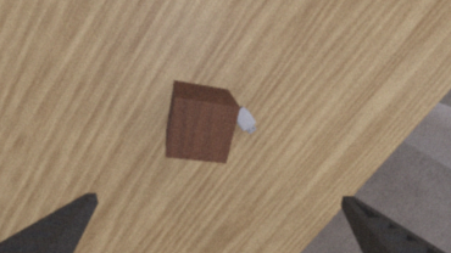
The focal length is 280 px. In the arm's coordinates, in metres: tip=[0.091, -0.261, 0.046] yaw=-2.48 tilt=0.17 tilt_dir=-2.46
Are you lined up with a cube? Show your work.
Cube: pixel (200, 123)
Going straight down, the gripper lands at: (201, 127)
Gap right in the picture ≈ 0.000 m
Gap up in the picture ≈ 0.003 m
Picture right, in the arm's axes = (cos(yaw), sin(yaw)) = (cos(-2.48), sin(-2.48)) = (-0.789, -0.614)
Picture up, in the arm's axes = (-sin(yaw), cos(yaw)) = (0.614, -0.789)
Move = gap right × picture right + gap up × picture up = 0.000 × (-0.789, -0.614) + 0.003 × (0.614, -0.789) = (0.002, -0.002) m
New position = tip + move = (0.091, -0.261) + (0.002, -0.002) = (0.093, -0.263) m
Length of the move = √(0.002² + (-0.002)²) = 0.003 m
Lined up (within 0.02 m)? 0.003 < 0.02, so yes
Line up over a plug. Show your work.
Plug: pixel (245, 121)
Going straight down, the gripper lands at: (201, 127)
Gap right in the picture ≈ 0.041 m
Gap up in the picture ≈ -0.013 m (measured parallel to the ground, though from here the point appears above the landing spot)
Picture right, in the arm's axes = (cos(yaw), sin(yaw)) = (cos(-2.48), sin(-2.48)) = (-0.789, -0.614)
Picture up, in the arm's axes = (-sin(yaw), cos(yaw)) = (0.614, -0.789)
Move = gap right × picture right + gap up × picture up = 0.041 × (-0.789, -0.614) + (-0.013) × (0.614, -0.789) = (-0.040, -0.015) m
New position = tip + move = (0.091, -0.261) + (-0.040, -0.015) = (0.051, -0.276) m
Length of the move = √((-0.040)² + (-0.015)²) = 0.043 m
Lined up before moving (within 0.02 m)? 0.043 ≥ 0.02, so no
